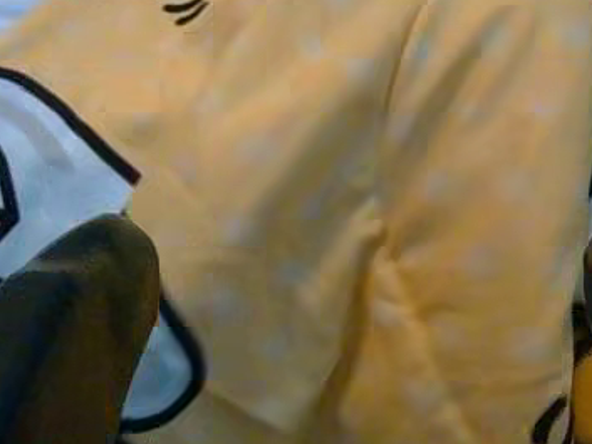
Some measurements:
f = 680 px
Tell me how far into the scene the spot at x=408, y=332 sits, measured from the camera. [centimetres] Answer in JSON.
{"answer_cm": 21.6}
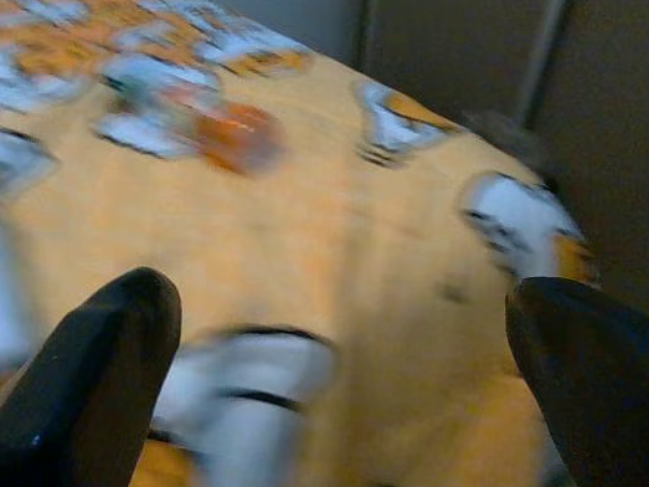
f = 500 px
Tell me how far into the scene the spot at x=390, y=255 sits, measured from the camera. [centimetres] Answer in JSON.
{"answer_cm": 37.4}
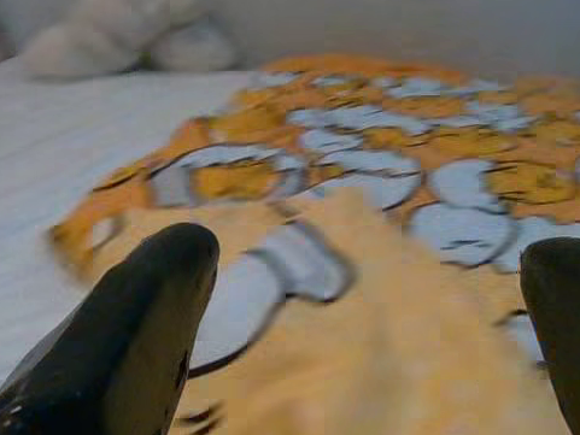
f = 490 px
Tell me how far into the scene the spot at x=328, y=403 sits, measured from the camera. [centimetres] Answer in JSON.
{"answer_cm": 23.2}
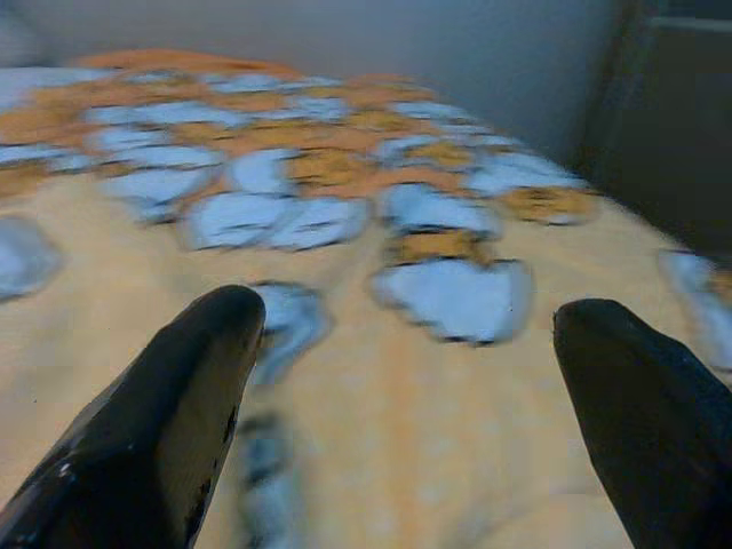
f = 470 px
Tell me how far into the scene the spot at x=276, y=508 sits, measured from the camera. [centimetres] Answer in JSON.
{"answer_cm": 18.8}
